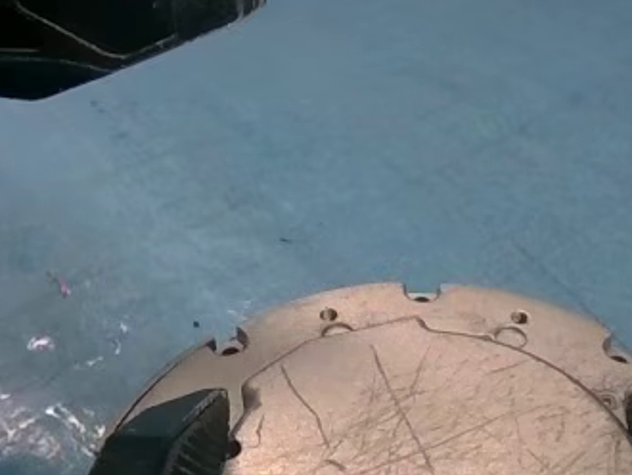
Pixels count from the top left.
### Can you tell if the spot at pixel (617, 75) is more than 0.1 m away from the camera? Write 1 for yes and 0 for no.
1

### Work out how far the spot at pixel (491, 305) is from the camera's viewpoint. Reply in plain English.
I'd say 0.117 m.

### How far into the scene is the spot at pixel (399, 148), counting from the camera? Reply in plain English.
Close to 0.252 m.

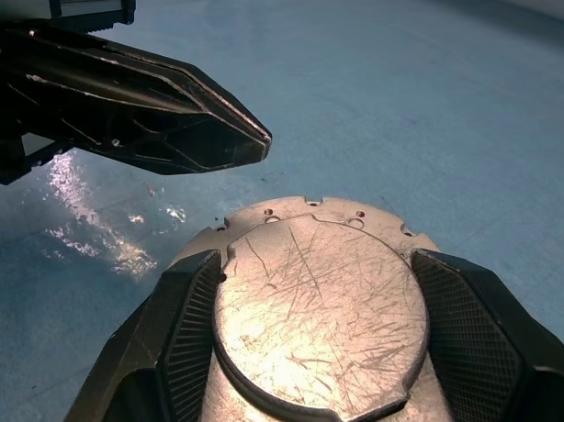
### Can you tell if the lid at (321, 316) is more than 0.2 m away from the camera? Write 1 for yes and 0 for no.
0

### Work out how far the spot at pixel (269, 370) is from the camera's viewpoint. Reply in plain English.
I'd say 0.078 m.

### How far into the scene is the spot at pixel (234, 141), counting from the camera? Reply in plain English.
Close to 0.096 m.

